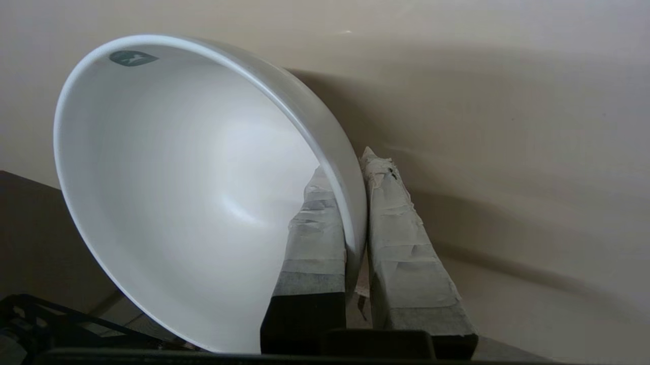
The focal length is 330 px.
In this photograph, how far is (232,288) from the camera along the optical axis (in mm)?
152

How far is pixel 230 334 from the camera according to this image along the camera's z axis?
14.0cm

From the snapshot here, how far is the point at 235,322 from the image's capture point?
0.14 metres
